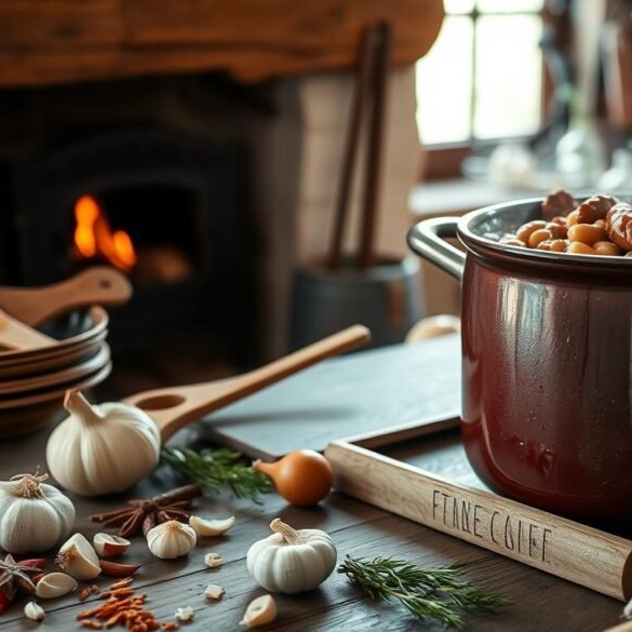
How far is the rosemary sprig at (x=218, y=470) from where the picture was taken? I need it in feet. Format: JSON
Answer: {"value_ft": 4.2}
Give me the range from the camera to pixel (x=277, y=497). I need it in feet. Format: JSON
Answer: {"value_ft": 4.2}
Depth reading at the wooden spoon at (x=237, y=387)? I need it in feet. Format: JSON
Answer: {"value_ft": 4.7}
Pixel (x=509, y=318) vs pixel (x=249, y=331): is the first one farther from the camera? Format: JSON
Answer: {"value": false}
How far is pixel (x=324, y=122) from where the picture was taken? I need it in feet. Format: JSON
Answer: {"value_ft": 8.8}
